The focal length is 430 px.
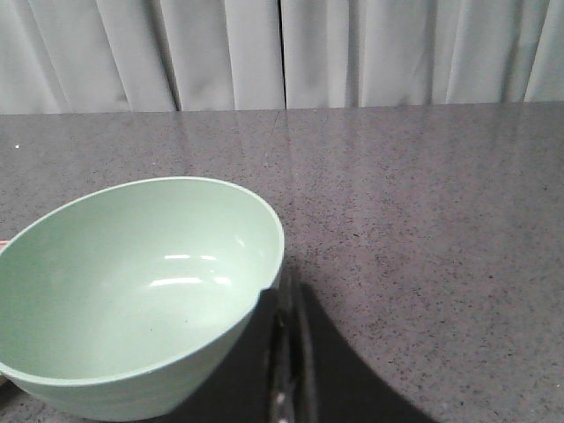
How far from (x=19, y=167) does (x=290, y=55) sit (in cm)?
44.5

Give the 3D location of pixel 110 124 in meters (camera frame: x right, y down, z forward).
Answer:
(-0.290, -0.132, 0.750)

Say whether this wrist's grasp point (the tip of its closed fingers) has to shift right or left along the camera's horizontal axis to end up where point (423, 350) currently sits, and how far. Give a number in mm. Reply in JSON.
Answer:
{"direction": "right", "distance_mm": 105}

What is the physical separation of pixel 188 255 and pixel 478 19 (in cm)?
55.4

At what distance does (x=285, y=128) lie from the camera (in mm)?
692

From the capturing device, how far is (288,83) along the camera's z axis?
74.3 cm

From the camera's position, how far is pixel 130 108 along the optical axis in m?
0.796

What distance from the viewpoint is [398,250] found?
42.3cm

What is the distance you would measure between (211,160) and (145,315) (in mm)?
295

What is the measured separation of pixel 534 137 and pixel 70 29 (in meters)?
0.738

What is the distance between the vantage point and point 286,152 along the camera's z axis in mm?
622

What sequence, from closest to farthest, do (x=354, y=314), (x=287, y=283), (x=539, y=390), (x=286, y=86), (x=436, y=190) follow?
(x=539, y=390), (x=354, y=314), (x=287, y=283), (x=436, y=190), (x=286, y=86)

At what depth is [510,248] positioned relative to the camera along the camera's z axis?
1.363 feet

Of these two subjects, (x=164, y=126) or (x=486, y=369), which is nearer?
(x=486, y=369)

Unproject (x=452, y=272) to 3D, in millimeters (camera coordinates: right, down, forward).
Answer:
(156, 64, 392)

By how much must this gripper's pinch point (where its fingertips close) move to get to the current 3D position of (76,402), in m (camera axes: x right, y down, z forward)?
(-0.105, 0.069, 0.104)

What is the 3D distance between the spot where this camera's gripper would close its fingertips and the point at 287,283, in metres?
0.277

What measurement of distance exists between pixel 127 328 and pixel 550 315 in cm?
33.5

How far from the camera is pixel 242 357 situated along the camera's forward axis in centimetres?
8.0

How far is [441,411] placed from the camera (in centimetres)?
28.6

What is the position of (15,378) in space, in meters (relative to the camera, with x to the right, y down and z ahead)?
(-0.129, 0.087, 0.214)

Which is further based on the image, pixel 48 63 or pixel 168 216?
pixel 48 63

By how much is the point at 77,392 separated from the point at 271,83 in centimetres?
61.6

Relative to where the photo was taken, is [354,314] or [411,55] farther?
[411,55]

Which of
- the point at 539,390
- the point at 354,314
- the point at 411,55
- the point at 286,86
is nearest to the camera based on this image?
the point at 539,390

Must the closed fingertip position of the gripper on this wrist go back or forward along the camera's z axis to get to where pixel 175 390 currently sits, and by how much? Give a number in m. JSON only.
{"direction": "forward", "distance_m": 0.118}

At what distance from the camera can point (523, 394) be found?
0.291m
